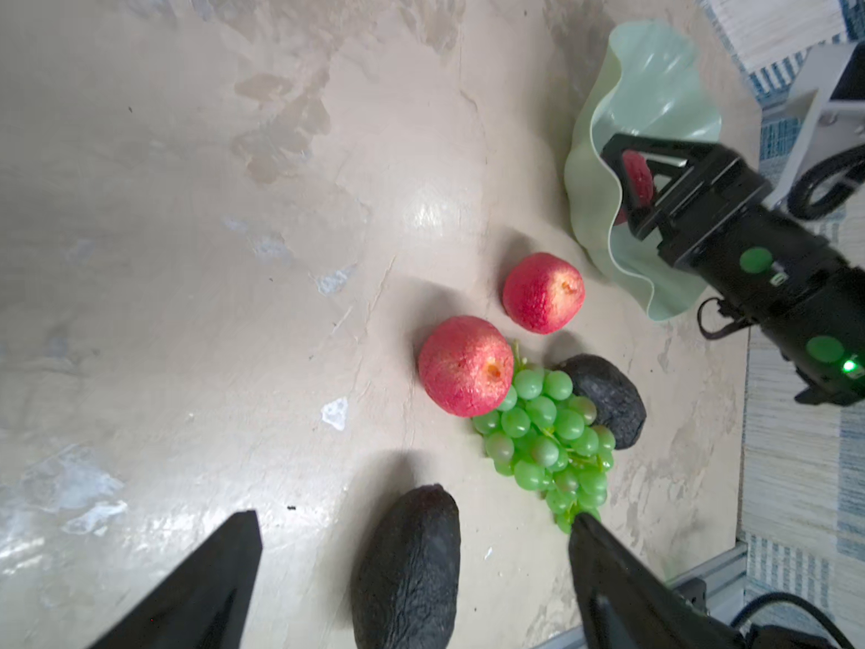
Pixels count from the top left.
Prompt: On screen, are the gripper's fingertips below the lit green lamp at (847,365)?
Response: Yes

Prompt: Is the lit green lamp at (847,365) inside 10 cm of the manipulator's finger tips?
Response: No

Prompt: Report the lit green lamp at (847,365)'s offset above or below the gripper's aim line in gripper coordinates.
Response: Down 2.5 cm

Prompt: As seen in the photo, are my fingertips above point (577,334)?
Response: No

